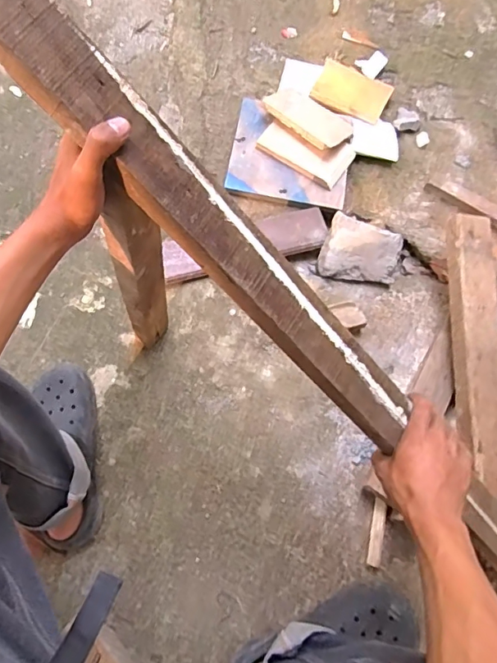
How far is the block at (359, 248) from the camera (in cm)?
91.3
